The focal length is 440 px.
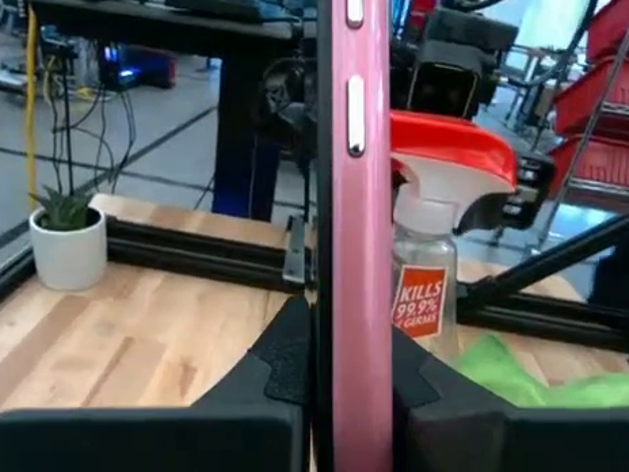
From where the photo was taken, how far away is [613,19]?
1924 mm

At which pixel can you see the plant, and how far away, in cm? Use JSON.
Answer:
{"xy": [68, 232], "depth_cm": 43.9}

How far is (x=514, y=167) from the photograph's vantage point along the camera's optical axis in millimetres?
224

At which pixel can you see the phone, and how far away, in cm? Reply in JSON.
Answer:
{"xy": [353, 225], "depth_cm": 5.7}

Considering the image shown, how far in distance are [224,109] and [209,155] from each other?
254.7cm

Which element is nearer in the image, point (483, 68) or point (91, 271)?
point (483, 68)

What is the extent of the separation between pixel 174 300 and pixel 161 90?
4716mm

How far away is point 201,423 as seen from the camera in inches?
1.33

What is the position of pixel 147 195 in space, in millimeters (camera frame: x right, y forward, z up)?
(-944, 2417, 225)

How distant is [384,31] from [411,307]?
0.207 m

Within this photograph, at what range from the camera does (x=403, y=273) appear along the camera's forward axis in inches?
9.55

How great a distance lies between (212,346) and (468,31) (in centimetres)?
36.4

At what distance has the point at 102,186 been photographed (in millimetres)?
2454

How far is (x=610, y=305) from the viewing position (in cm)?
63.8

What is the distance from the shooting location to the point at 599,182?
2095 mm

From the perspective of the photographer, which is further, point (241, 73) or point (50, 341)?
point (241, 73)

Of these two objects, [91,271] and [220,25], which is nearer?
[91,271]

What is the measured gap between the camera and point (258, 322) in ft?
1.581

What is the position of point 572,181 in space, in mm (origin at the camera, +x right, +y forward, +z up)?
(1181, 2080, 252)
